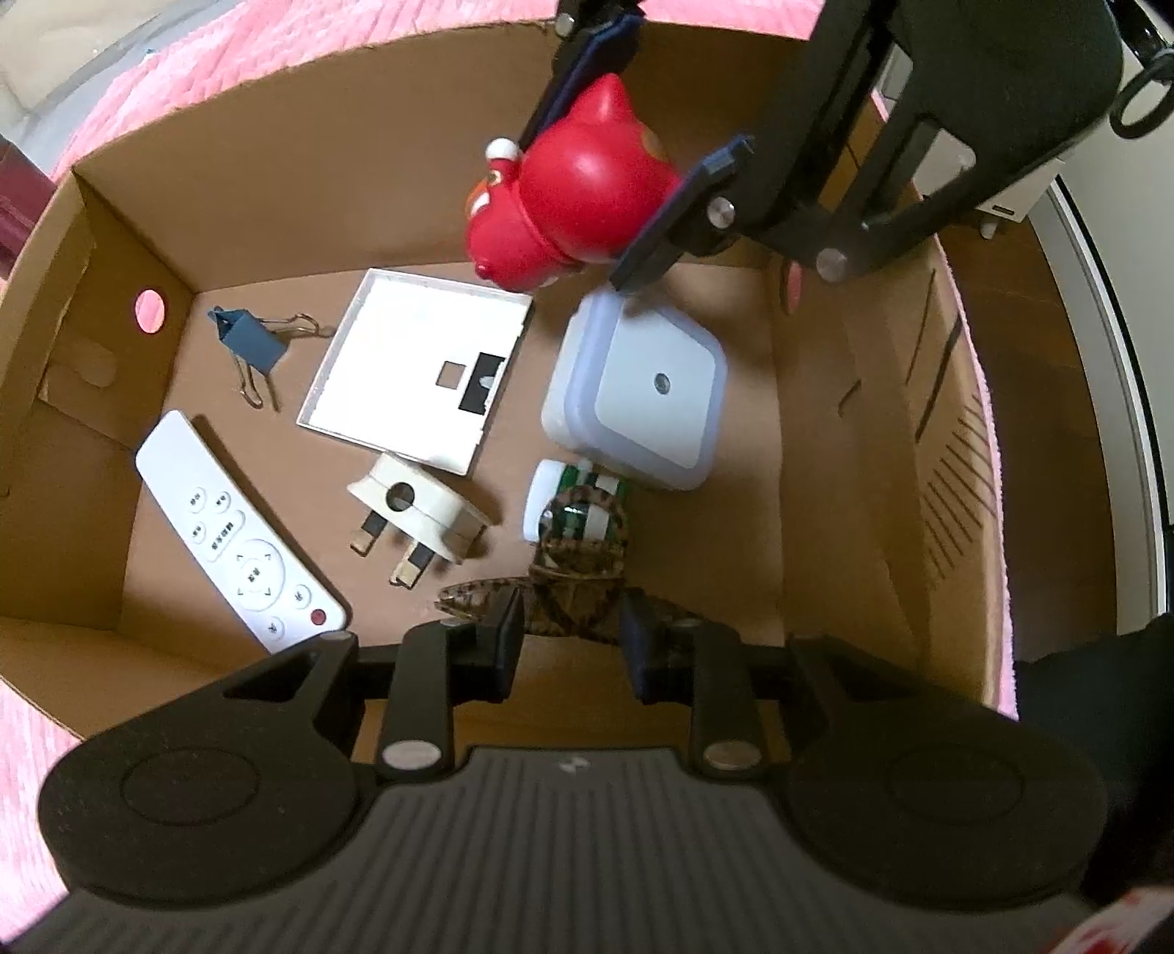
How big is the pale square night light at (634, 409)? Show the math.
Real span ≈ 6.2 cm
Edge pixels: (616, 471), (666, 305)
Span in pixels = √((666 - 616)² + (471 - 305)²) = 173 px
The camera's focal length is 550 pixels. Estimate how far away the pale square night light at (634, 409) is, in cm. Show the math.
Distance from the camera = focal length · real span / span in pixels = 550 · 6.2 / 173 = 19.7 cm
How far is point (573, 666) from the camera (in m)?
0.20
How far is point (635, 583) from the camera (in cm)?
20.7
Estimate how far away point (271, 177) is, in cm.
18.9
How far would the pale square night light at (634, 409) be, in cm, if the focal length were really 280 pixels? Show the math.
Distance from the camera = focal length · real span / span in pixels = 280 · 6.2 / 173 = 10.0 cm
